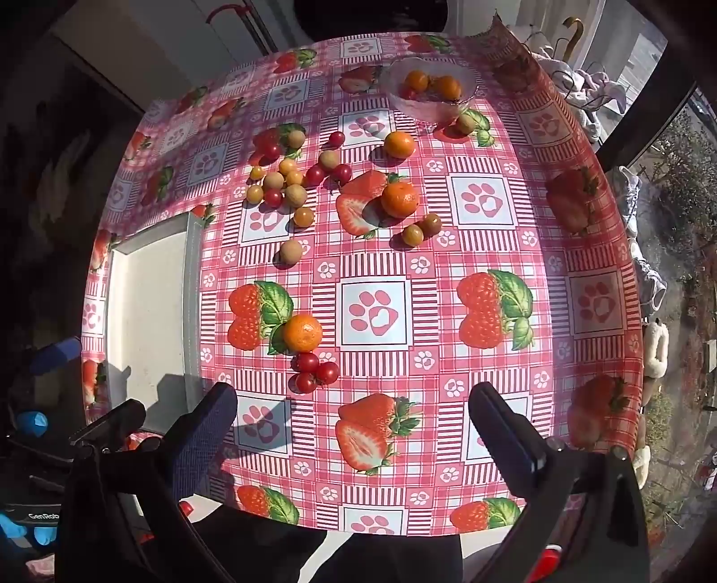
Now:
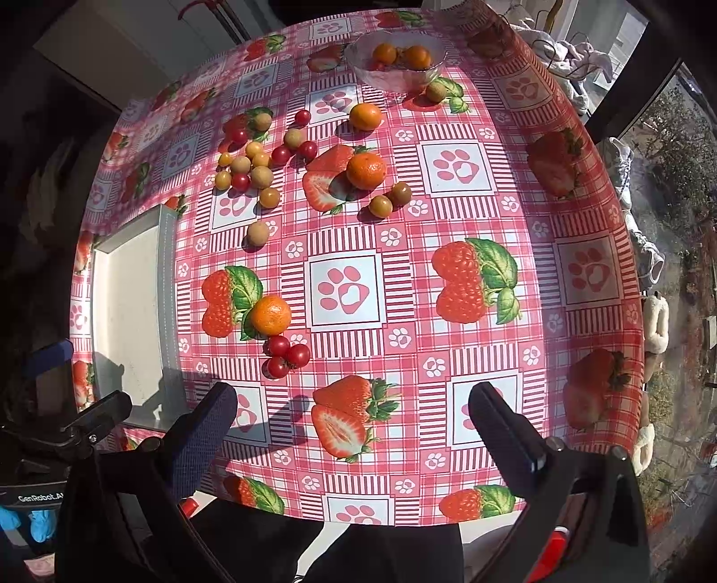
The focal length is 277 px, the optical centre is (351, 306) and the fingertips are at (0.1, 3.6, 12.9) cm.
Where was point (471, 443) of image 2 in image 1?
[483, 458]
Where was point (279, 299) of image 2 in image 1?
[311, 317]
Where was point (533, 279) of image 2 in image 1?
[546, 309]
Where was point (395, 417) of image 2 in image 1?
[416, 433]
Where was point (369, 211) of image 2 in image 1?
[401, 239]
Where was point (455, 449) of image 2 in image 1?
[468, 464]
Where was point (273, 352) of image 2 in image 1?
[302, 368]
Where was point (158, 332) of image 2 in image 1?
[180, 340]
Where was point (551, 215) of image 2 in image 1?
[565, 250]
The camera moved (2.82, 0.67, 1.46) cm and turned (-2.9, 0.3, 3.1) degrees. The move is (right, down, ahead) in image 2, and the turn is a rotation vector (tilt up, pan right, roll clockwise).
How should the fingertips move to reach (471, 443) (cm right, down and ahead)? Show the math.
Same point in image 1: (483, 458)
Lens distortion: too large to triangulate
Depth by eye: about 22.3 cm
Right of the camera: about 11.4 cm
Down from the camera: about 13.1 cm
Offset = (right, down, depth) - fingertips = (11.4, 13.1, 22.3) - (0.1, 3.6, 12.9) = (11.3, 9.5, 9.4) cm
Between the fingers? no
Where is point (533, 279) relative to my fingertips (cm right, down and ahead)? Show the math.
Same point in image 1: (546, 309)
Lens distortion: too large to triangulate
Depth by eye: about 22.6 cm
Right of the camera: about 17.7 cm
Down from the camera: about -2.6 cm
Offset = (right, down, depth) - fingertips = (17.7, -2.6, 22.6) - (0.1, 3.6, 12.9) = (17.6, -6.2, 9.7) cm
Between the fingers? no
